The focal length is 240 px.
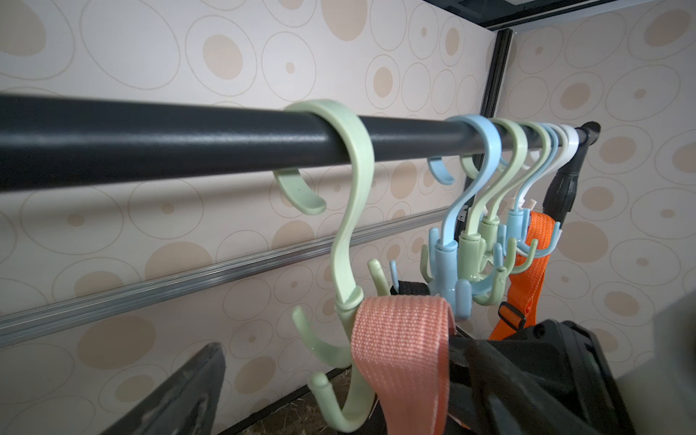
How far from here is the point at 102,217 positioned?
1.212ft

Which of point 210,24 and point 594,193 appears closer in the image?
point 210,24

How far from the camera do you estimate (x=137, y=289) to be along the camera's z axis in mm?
412

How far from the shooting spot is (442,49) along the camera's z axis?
2.059ft

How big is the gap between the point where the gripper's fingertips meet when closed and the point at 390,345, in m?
0.021

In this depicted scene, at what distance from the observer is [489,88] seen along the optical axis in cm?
76.3

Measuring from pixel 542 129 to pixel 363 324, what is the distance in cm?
20.2

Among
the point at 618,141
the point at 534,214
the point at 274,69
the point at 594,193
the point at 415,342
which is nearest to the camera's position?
the point at 415,342

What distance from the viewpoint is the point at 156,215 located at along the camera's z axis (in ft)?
1.334

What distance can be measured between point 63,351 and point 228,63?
0.516 m

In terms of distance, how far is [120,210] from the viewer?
379 millimetres

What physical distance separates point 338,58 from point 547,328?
52.1 centimetres

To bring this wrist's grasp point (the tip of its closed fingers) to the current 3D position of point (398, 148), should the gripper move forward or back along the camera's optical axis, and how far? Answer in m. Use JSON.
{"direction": "forward", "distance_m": 0.018}

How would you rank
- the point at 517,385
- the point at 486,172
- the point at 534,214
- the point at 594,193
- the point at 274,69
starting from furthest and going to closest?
1. the point at 594,193
2. the point at 274,69
3. the point at 534,214
4. the point at 486,172
5. the point at 517,385

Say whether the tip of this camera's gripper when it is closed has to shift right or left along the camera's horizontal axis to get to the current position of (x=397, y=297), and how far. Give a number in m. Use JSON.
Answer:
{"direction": "right", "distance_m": 0.025}

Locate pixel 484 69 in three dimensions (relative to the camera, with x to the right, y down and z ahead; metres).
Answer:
(0.426, -0.424, 0.741)

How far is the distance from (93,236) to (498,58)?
1.038 m

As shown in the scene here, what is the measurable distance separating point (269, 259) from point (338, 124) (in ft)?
1.570

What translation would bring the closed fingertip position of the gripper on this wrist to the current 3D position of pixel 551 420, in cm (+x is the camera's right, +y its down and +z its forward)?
(5.0, -0.4, -3.6)

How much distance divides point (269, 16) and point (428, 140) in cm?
43.1

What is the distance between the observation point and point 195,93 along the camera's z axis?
0.385 metres

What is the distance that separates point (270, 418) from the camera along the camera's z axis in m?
0.631

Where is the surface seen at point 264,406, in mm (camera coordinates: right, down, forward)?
(-227, 496, 679)

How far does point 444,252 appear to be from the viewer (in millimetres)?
181

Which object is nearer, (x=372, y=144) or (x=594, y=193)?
(x=372, y=144)

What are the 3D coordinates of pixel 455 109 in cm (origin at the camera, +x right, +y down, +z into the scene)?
(33.0, -30.1, 72.7)
